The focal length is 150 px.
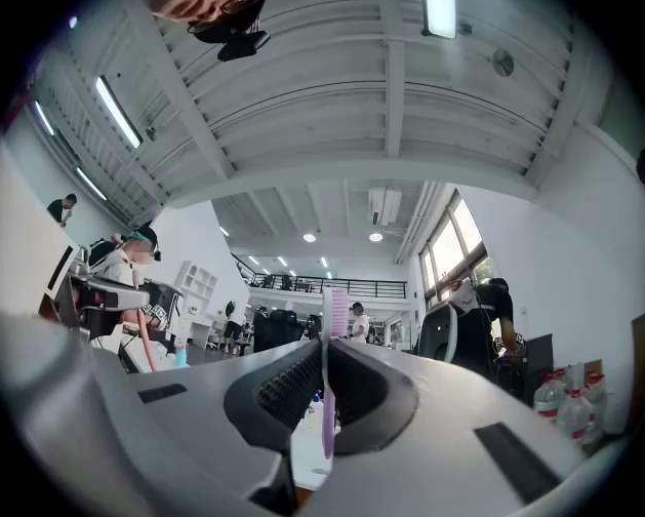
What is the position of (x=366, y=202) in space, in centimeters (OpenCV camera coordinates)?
(180.7, -230.7, 608.7)

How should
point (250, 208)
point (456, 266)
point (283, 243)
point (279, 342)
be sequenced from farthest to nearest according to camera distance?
1. point (283, 243)
2. point (250, 208)
3. point (456, 266)
4. point (279, 342)

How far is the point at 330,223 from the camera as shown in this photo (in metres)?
7.660

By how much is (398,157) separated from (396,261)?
676.1cm

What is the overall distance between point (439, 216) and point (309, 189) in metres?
4.998

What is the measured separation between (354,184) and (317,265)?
4.610 m

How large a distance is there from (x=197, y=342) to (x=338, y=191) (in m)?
7.040

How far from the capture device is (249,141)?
1487mm

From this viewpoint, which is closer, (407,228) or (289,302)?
(407,228)

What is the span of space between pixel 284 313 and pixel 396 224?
6.017m

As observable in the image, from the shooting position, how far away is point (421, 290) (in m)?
5.447

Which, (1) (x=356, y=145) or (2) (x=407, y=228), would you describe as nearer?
(1) (x=356, y=145)

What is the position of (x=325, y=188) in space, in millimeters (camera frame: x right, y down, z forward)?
(121, -2860, 6035)

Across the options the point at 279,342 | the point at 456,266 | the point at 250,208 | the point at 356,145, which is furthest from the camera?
the point at 250,208

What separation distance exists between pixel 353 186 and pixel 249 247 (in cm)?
686.1

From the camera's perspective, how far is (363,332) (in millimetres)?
2636

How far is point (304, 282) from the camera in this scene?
27.088ft

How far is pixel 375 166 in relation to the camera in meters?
1.372

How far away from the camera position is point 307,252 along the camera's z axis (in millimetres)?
8322

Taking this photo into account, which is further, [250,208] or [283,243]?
[283,243]

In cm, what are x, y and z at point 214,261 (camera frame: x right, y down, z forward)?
(-322.2, 6.4, 414.0)

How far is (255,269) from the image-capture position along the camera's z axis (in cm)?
948.3

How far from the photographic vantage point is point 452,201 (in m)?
3.636
